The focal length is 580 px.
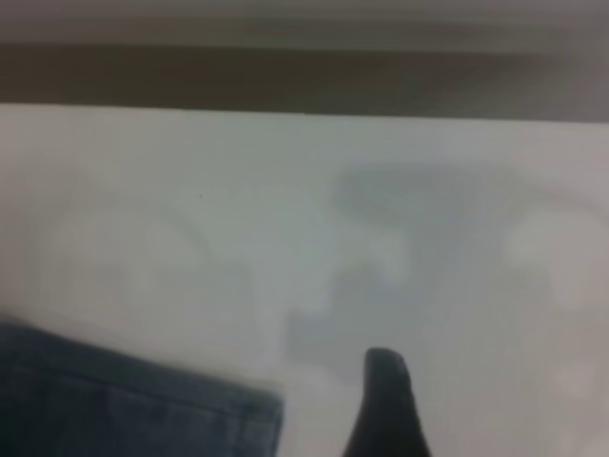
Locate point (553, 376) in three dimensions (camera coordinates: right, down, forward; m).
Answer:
(0.138, 0.078, 0.318)

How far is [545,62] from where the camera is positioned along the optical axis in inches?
13.61

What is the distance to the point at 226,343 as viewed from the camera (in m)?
0.31

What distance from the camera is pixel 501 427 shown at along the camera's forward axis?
0.31m

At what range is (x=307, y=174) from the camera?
1.034 ft

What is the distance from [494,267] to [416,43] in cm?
13.9

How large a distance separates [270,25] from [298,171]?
0.09 metres

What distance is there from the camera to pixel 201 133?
313mm

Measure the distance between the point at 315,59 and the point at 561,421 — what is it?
24.5 cm

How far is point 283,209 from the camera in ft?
1.03

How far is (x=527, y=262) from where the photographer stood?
0.32 metres

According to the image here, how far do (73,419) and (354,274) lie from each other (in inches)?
6.47

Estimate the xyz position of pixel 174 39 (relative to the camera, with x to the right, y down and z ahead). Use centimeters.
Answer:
(-7.3, -11.3, 33.9)

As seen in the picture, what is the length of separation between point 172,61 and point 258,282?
138mm

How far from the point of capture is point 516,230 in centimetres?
32.1

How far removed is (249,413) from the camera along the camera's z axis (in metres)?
0.31

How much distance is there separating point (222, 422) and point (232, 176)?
0.13 meters

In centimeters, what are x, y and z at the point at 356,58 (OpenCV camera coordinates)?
(3.3, -10.3, 34.1)
